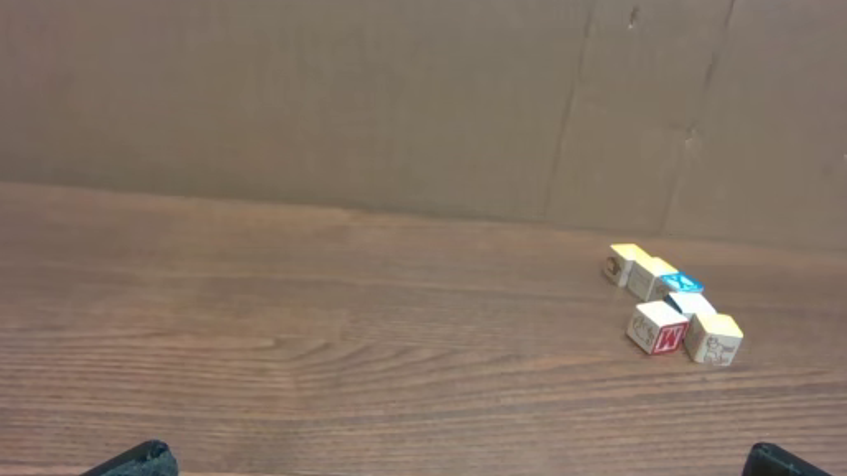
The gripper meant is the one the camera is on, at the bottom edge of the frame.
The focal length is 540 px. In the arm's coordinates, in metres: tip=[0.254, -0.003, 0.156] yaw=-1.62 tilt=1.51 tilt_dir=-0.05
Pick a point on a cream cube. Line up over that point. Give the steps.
Cream cube: pixel (714, 338)
Going straight down, the gripper lands: below the image
Error right in the image ≈ 0.223 m
Error up in the image ≈ 0.273 m
Image right, in the arm's axes = (cos(yaw), sin(yaw)) = (cos(-1.62), sin(-1.62)) = (-0.049, -0.999)
Image up, in the arm's axes = (-sin(yaw), cos(yaw)) = (0.999, -0.049)
Move = error right * image right + error up * image up = 0.223 * (-0.049, -0.999) + 0.273 * (0.999, -0.049) = (0.262, -0.236) m
New position = tip + move = (0.254, -0.003) + (0.262, -0.236) = (0.516, -0.239) m
Length of the move = sqrt(0.262^2 + (-0.236)^2) = 0.353 m
Lined up to begin with (within 0.02 m)? 0.353 >= 0.02, so no
